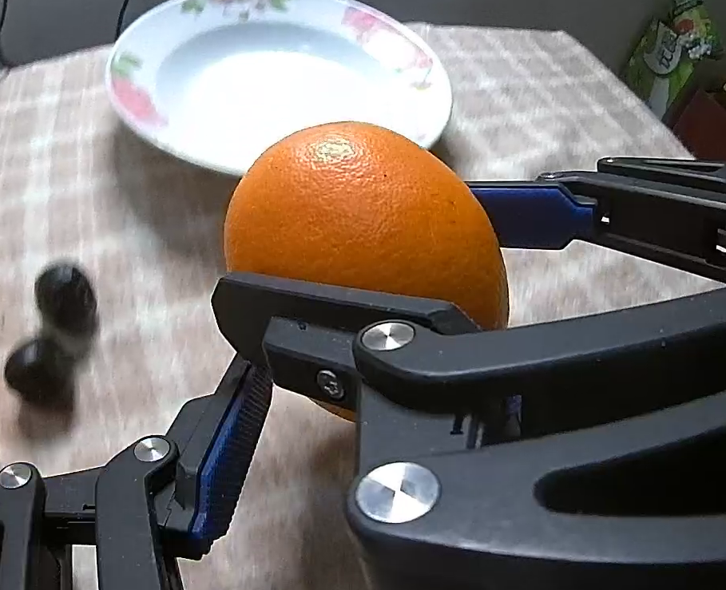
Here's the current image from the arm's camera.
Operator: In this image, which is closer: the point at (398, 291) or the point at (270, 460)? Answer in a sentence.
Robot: It looks like the point at (398, 291) is nearer.
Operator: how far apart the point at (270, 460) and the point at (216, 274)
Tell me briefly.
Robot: Somewhere around 3.0 in.
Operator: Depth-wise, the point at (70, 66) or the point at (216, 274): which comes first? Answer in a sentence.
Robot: The point at (216, 274) is closer to the camera.
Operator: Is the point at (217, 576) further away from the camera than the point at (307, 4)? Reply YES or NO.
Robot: NO
